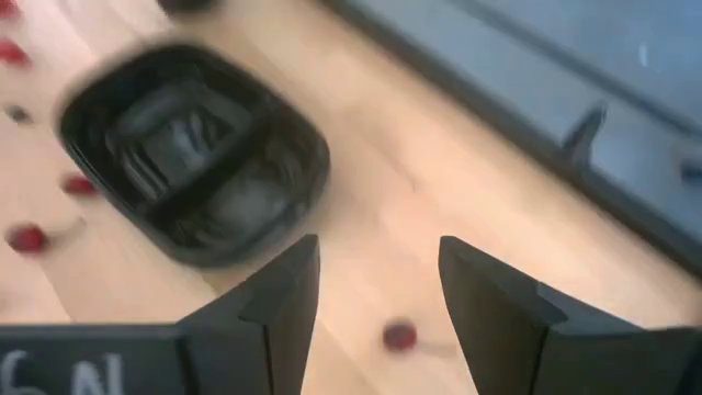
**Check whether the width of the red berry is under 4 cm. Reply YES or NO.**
YES

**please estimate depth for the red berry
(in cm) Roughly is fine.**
26 cm from the camera.

